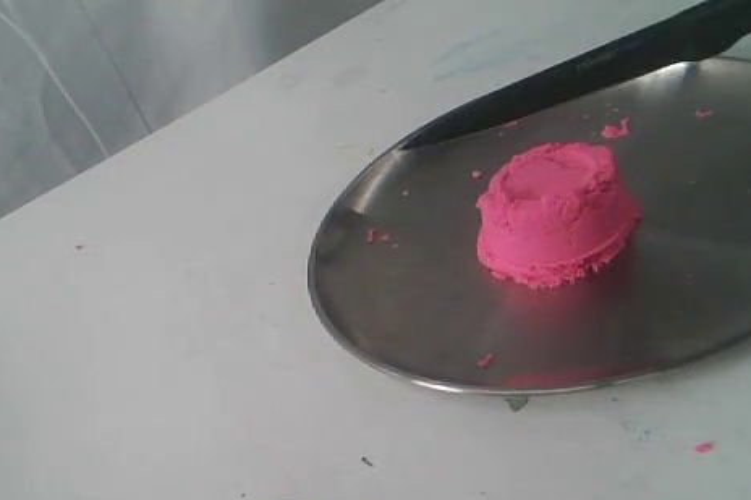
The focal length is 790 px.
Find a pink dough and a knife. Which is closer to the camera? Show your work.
Pink dough: pixel (560, 214), depth ≈ 35.4 cm
Knife: pixel (704, 31), depth ≈ 42.6 cm
Compare the depths: 35.4 < 42.6
Closer: pink dough
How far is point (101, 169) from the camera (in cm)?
71.3
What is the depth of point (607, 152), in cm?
36.3
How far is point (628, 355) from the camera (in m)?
0.321
